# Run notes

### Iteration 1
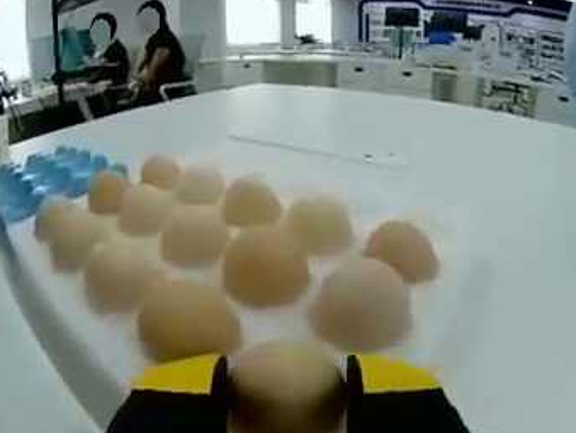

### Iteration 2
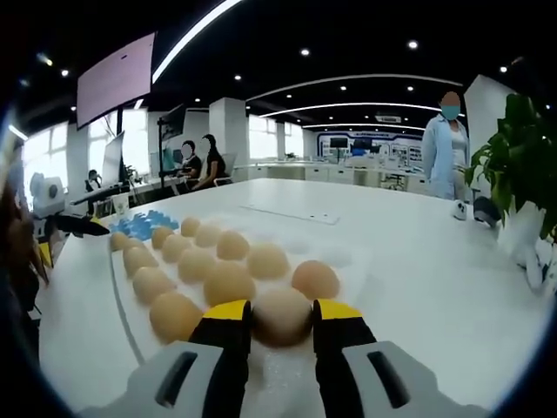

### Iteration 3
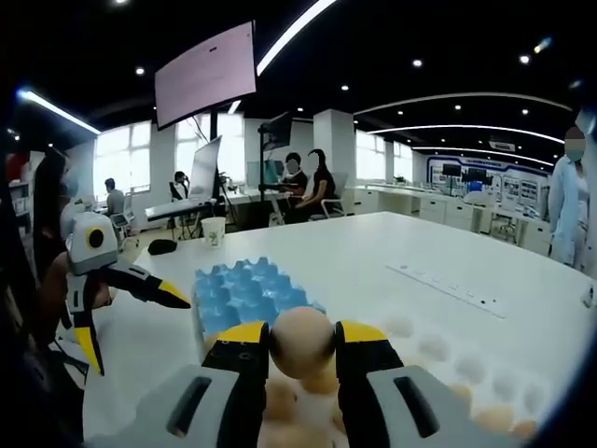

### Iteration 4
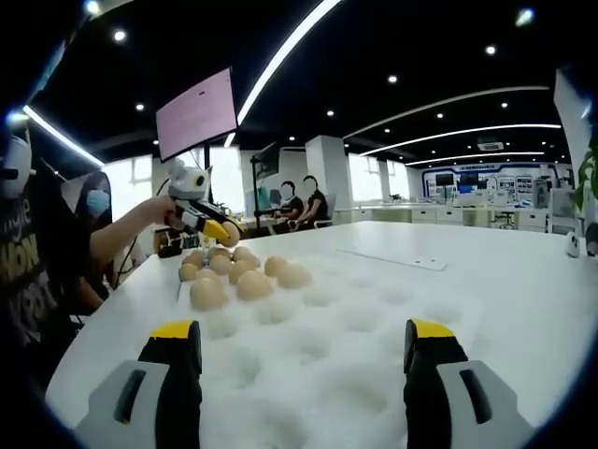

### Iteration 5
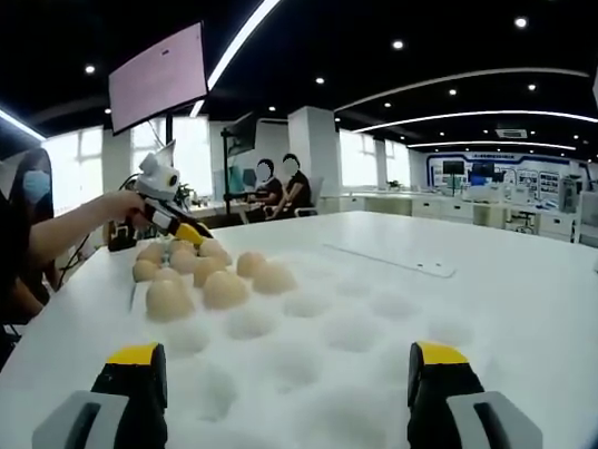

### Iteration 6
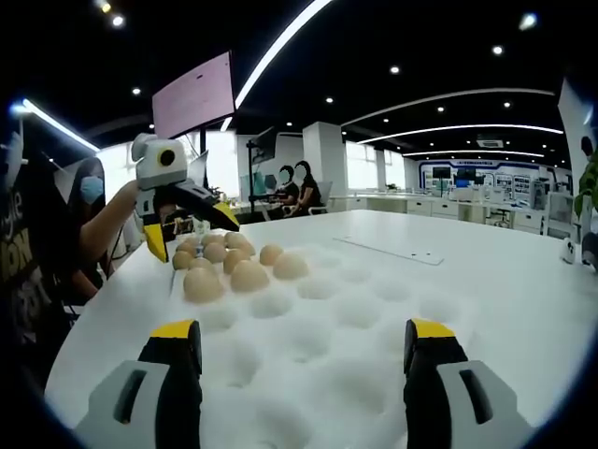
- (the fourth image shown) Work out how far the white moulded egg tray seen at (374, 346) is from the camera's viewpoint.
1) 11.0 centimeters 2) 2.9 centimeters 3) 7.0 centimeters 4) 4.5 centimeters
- 1
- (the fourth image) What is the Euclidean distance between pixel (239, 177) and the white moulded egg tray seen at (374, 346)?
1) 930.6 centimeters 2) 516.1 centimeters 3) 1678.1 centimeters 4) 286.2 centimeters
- 2
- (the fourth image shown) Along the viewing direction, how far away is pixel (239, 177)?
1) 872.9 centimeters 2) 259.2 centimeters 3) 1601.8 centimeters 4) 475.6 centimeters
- 4
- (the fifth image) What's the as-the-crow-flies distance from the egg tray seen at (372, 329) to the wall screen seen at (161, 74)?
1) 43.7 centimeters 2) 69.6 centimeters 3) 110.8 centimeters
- 3
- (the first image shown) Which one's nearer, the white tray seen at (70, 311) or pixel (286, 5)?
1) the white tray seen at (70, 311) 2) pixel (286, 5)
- 1
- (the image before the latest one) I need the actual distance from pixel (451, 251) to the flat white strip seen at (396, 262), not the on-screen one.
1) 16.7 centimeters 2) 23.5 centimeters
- 1
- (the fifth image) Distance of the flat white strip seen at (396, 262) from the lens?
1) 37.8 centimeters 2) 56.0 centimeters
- 1
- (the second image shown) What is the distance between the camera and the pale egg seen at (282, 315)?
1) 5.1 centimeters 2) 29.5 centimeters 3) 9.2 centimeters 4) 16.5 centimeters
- 3
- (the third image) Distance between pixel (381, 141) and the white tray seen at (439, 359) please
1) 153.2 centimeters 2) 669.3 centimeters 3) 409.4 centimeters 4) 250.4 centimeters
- 2
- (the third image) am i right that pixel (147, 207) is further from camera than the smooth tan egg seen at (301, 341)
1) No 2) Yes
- 2
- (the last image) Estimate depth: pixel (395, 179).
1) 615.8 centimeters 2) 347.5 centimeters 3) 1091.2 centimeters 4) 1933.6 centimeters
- 1
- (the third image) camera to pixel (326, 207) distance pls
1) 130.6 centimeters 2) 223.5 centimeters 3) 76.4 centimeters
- 2
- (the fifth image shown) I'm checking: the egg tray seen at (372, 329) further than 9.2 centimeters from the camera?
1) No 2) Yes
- 2
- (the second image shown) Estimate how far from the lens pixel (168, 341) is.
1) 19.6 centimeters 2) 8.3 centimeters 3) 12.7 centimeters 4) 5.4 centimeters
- 2
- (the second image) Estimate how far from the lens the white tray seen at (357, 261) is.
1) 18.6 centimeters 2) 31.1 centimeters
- 1
